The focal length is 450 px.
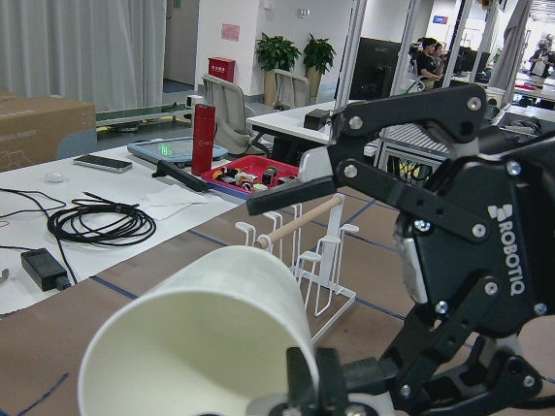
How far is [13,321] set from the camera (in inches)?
24.28

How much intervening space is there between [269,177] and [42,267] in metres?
0.75

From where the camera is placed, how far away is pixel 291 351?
0.505ft

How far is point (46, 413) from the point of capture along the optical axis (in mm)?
493

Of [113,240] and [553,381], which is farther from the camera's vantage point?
[113,240]

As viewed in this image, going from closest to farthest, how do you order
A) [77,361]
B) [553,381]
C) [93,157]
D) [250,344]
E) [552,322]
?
[250,344] < [77,361] < [553,381] < [552,322] < [93,157]

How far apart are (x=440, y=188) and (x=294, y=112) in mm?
2433

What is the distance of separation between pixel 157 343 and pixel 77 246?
2.813 feet

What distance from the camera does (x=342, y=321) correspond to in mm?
720

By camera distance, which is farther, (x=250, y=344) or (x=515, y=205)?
(x=250, y=344)

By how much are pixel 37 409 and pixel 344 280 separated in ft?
1.72

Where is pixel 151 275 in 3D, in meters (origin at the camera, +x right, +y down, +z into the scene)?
(-0.213, 0.115, 0.764)

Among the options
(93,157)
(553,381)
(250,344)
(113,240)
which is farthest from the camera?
(93,157)

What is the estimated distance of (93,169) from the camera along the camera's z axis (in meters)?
1.39

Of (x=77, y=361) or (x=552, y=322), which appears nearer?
(x=77, y=361)

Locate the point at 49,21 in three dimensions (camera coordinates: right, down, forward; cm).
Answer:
(-179.5, -147.0, 358.6)

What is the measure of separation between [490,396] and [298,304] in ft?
0.32

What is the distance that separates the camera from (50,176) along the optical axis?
126.8 centimetres

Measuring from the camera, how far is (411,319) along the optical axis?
0.671 ft

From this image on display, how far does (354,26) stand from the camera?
1.29 metres

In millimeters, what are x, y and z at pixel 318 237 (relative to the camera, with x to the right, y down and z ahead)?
(90, 63, 978)

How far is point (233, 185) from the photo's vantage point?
132.7cm
